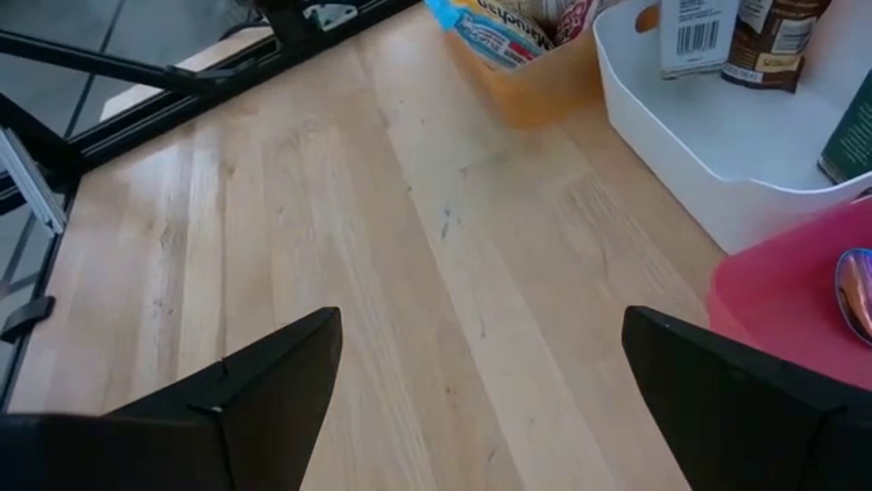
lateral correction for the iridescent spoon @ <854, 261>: Right.
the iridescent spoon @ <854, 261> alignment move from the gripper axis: Right 20.3 cm, then down 2.8 cm.
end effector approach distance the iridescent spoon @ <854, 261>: 11.1 cm.
